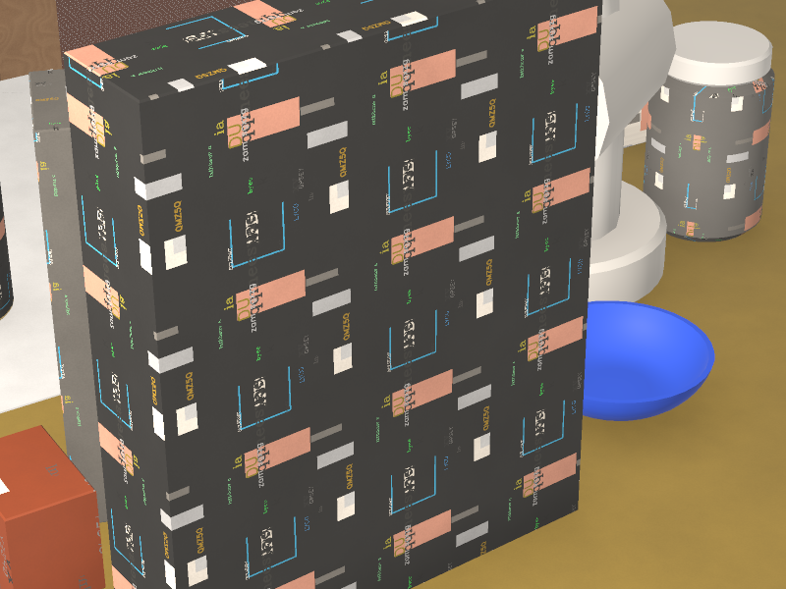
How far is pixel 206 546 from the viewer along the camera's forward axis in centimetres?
85.0

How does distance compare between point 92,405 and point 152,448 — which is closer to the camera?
point 152,448

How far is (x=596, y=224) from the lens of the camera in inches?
45.62

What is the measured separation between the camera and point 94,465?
0.972 m

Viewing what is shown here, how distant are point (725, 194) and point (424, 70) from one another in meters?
0.439

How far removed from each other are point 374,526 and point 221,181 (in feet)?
0.681

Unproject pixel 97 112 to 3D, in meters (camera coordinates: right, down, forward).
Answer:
(-0.112, -0.069, 0.769)

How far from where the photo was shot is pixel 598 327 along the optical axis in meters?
1.116

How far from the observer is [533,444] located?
95.4cm

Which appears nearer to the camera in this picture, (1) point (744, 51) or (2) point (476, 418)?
(2) point (476, 418)

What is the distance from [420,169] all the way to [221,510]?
0.542 feet

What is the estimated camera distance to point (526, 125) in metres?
0.864

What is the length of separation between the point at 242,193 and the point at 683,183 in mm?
487

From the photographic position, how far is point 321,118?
0.793 m

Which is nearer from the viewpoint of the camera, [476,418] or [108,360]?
[108,360]

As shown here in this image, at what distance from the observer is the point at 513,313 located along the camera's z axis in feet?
2.977

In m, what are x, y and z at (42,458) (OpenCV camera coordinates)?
(-0.162, 0.076, 0.938)
